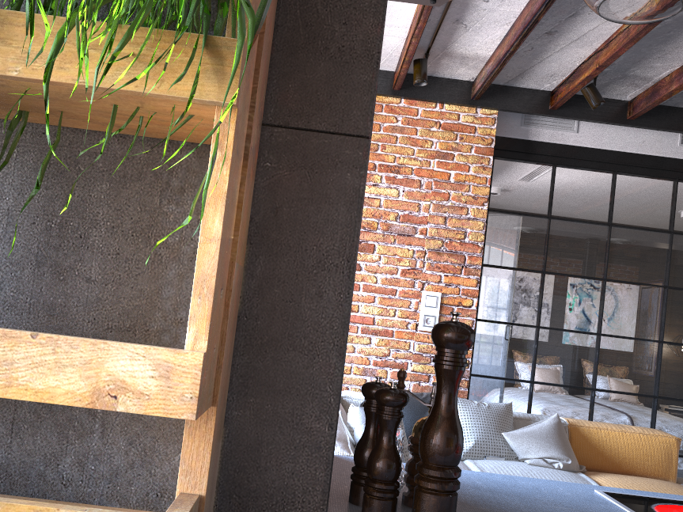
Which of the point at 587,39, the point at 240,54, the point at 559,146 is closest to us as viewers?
the point at 240,54

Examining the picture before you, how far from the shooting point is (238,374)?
0.92 metres

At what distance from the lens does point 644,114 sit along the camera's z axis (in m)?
4.67

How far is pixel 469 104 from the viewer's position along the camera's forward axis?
4628 millimetres

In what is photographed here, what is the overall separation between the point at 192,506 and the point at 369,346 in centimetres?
379

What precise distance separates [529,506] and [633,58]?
11.6ft

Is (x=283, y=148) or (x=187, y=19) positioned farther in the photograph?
(x=283, y=148)

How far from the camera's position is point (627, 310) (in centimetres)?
481

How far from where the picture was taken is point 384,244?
15.0ft

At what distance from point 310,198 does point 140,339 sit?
0.29 m

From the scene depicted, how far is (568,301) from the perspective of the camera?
189 inches

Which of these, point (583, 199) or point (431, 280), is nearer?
point (431, 280)

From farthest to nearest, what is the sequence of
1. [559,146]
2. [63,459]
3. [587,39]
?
[559,146] > [587,39] > [63,459]

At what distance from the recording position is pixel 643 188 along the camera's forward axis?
192 inches

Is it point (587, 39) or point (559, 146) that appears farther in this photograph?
point (559, 146)

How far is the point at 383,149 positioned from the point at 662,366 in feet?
7.87

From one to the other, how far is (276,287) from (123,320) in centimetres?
21

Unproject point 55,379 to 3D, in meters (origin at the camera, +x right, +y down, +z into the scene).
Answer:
(-0.29, 0.12, 0.70)

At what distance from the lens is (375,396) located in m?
0.93

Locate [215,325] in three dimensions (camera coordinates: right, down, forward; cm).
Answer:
(-14, 8, 77)

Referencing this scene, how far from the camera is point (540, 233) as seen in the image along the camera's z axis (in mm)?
4829

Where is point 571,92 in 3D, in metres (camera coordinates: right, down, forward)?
(1.39, -0.98, 4.30)

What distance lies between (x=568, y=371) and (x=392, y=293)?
133 centimetres
